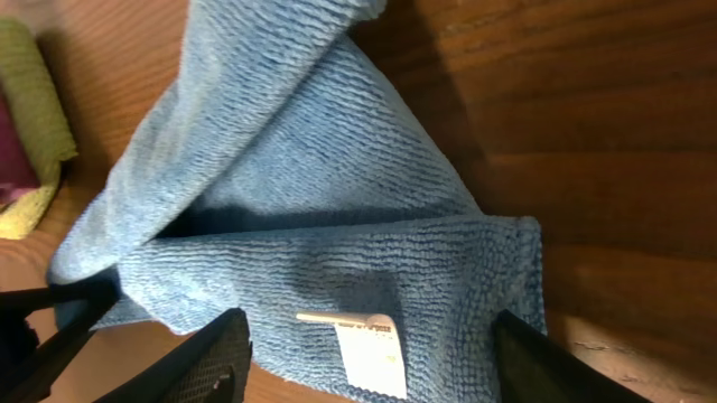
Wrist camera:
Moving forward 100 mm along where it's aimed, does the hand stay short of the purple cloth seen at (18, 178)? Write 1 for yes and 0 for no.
1
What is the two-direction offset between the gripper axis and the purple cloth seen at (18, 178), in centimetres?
left by 25.0, down by 2.5
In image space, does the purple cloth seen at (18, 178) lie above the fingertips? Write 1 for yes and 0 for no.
1
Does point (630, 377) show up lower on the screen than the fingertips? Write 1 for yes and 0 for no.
1
